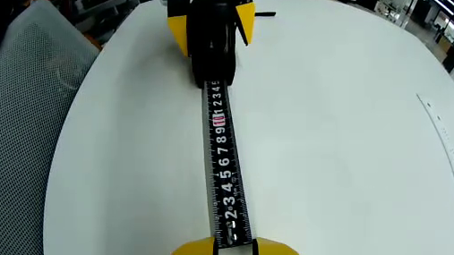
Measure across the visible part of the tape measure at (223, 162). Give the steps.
Actual span ≈ 2.2 cm
Edge pixels: (209, 165), (238, 161)
Apparent span = √((238 - 209)² + (165 - 161)²) = 29 px
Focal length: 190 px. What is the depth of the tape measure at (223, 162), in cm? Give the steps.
Depth = focal length × actual span / apparent span = 190 × 2.2 / 29 = 14.4 cm
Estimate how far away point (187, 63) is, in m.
0.212
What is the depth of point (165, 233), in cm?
12.5
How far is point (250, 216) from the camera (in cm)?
13.4
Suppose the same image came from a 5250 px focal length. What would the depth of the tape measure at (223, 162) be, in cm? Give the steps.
Depth = focal length × actual span / apparent span = 5250 × 2.2 / 29 = 398.3 cm
